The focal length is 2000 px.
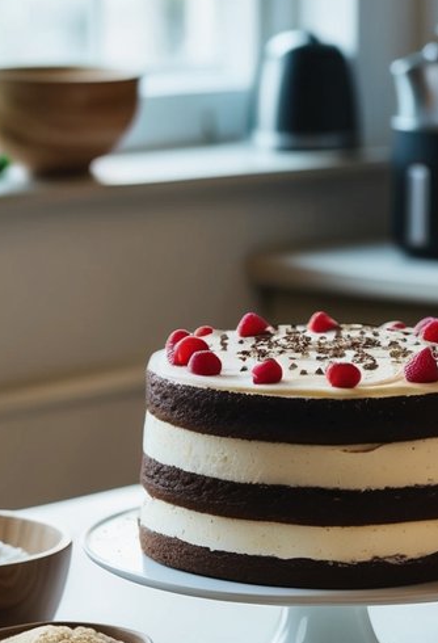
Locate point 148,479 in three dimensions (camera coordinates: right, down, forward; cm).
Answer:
(-5, 12, 152)

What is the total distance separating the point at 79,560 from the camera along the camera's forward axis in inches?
74.8

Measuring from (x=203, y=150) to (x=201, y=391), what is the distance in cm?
200

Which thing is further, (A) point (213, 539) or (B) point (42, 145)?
(B) point (42, 145)

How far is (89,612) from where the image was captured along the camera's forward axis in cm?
173

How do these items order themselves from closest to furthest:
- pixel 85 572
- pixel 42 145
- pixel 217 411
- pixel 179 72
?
pixel 217 411 < pixel 85 572 < pixel 42 145 < pixel 179 72

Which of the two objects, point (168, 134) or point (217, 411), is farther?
point (168, 134)

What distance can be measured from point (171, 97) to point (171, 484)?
196 cm

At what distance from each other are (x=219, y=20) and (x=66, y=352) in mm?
767

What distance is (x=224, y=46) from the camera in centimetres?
352

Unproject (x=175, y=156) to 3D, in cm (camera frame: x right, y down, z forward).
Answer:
(-7, -27, 333)

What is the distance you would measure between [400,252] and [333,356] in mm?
1737

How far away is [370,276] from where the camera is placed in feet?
10.3

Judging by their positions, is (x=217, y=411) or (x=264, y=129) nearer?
(x=217, y=411)

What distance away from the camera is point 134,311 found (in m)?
3.14

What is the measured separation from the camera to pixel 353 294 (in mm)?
3180

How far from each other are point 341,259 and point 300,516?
1.86m

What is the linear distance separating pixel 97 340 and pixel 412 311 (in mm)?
495

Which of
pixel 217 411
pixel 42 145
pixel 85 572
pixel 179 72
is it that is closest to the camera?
pixel 217 411

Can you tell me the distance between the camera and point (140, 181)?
3037 millimetres

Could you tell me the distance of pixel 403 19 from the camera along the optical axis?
3.50m

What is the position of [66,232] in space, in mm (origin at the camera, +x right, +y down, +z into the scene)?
(-229, -132, 3015)

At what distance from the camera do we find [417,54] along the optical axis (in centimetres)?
342
